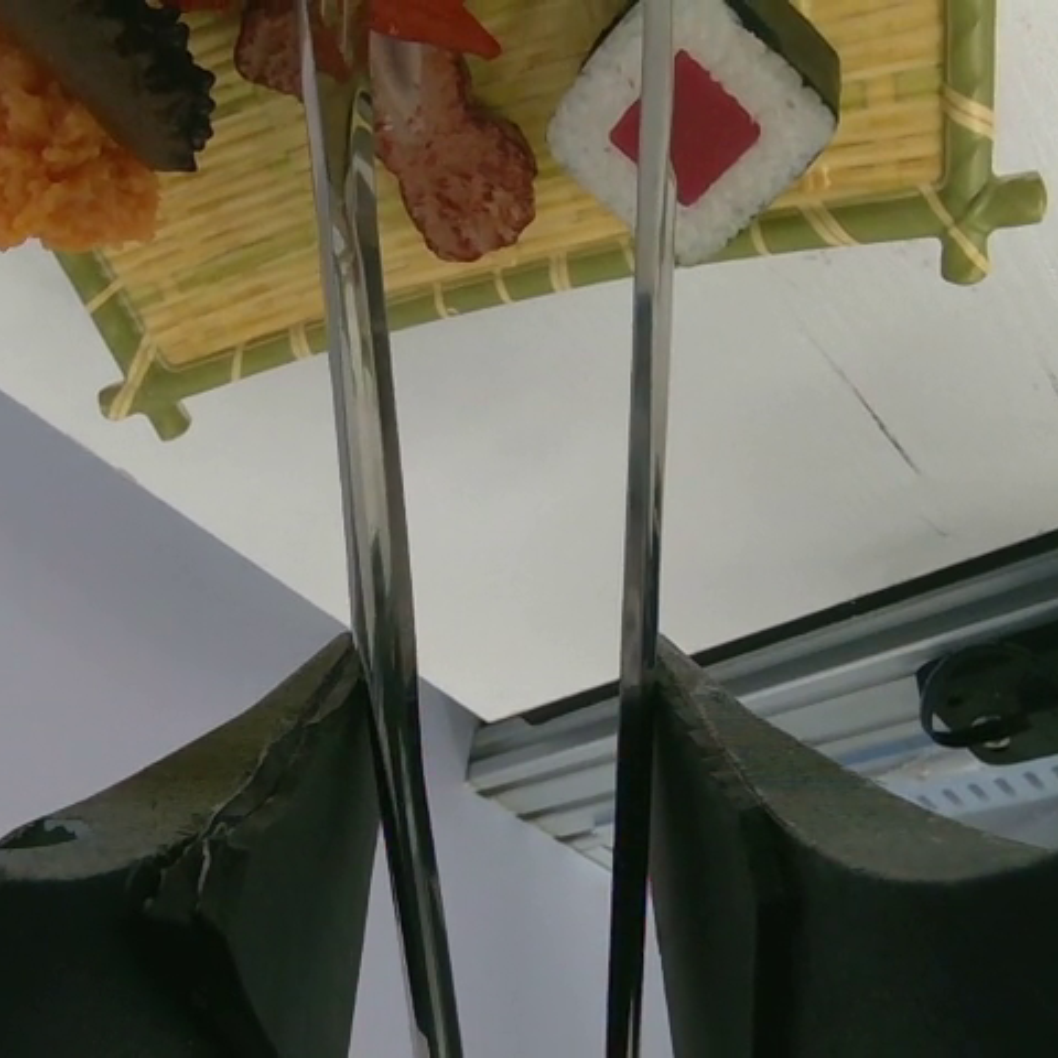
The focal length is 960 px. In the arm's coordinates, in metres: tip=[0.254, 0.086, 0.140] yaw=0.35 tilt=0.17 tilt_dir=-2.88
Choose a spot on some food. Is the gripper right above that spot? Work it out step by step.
Food: pixel (56, 186)
Going straight down, the gripper lands at: (596, 262)
Error right in the image ≈ -0.103 m
Error up in the image ≈ 0.029 m
Image right, in the arm's axes = (cos(yaw), sin(yaw)) = (cos(0.35), sin(0.35)) = (0.939, 0.343)
Image up, in the arm's axes = (-sin(yaw), cos(yaw)) = (-0.343, 0.939)
Move = error right × image right + error up × image up = -0.103 × (0.939, 0.343) + 0.029 × (-0.343, 0.939) = (-0.107, -0.008) m
Target = tip + move = (0.254, 0.086) + (-0.107, -0.008) = (0.147, 0.078) m
Distance to move = √((-0.107)² + (-0.008)²) = 0.107 m
Lined up (within 0.02 m)? 0.107 ≥ 0.02, so no
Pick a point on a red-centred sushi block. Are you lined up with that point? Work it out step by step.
Red-centred sushi block: pixel (757, 60)
Going straight down, the gripper lands at: (596, 262)
Error right in the image ≈ 0.027 m
Error up in the image ≈ 0.057 m
Image right, in the arm's axes = (cos(yaw), sin(yaw)) = (cos(0.35), sin(0.35)) = (0.939, 0.343)
Image up, in the arm's axes = (-sin(yaw), cos(yaw)) = (-0.343, 0.939)
Move = error right × image right + error up × image up = 0.027 × (0.939, 0.343) + 0.057 × (-0.343, 0.939) = (0.006, 0.063) m
Target = tip + move = (0.254, 0.086) + (0.006, 0.063) = (0.260, 0.149) m
Distance to move = √(0.006² + 0.063²) = 0.063 m
Lined up (within 0.02 m)? 0.063 ≥ 0.02, so no
